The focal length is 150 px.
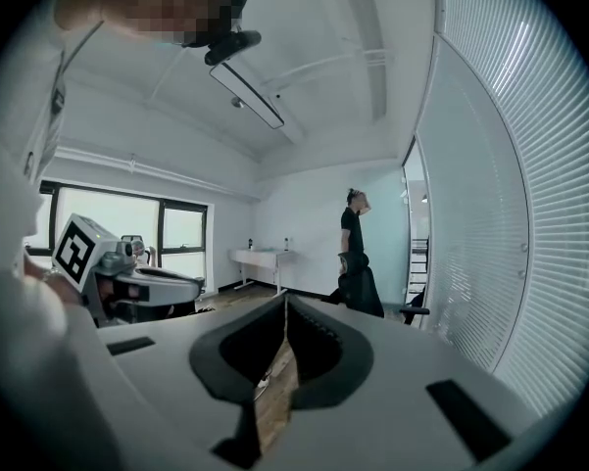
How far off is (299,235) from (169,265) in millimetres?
2546

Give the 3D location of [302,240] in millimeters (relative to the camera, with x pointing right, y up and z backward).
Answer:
(154, -97, -2894)

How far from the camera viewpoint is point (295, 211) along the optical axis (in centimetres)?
295.7

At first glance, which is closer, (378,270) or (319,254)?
(378,270)

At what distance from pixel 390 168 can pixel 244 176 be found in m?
2.958

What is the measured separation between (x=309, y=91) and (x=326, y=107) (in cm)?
47.7

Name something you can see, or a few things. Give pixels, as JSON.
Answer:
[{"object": "white blinds", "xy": [487, 157]}, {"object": "window", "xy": [124, 230]}]

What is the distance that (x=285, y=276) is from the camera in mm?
3090

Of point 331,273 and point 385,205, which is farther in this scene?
point 331,273

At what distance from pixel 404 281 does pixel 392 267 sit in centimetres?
30.3

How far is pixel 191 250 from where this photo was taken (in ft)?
8.445

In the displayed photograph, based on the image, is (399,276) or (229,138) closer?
(399,276)

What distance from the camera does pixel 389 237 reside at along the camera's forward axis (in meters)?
2.143

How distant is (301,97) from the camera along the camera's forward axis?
1.884m

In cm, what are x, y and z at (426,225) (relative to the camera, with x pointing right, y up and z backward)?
(202.9, 12.6, -183.2)

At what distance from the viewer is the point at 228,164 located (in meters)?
2.720

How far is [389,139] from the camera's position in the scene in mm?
2084

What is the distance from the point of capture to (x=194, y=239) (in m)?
2.647
